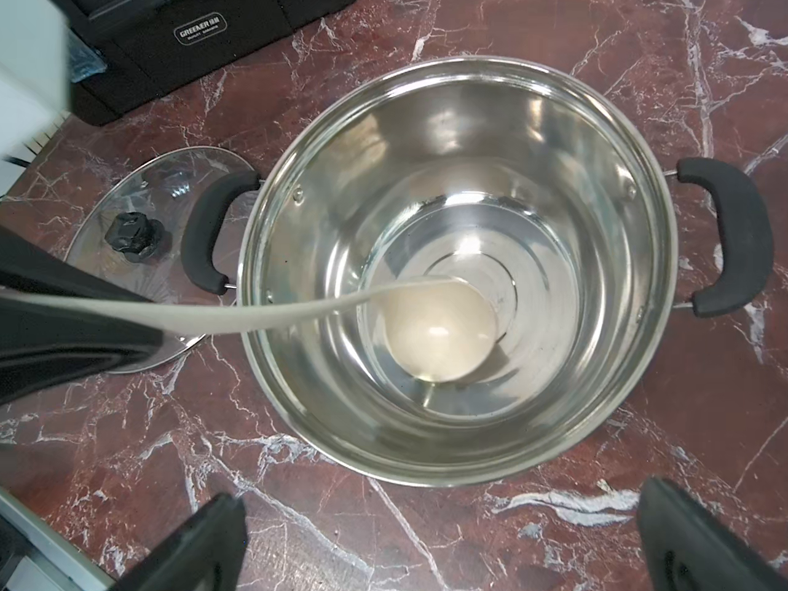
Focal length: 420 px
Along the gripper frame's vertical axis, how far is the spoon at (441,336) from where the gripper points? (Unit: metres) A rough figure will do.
For the arm to point straight at the spoon at (441,336), its up/down shift in gripper coordinates is 0.09 metres down.
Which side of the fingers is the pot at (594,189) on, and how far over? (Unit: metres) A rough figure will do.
Roughly 0.10 metres to the right for the pot at (594,189).
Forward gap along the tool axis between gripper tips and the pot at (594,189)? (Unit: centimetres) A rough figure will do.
I'd say 21 centimetres.
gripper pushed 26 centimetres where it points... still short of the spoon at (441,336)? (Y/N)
N
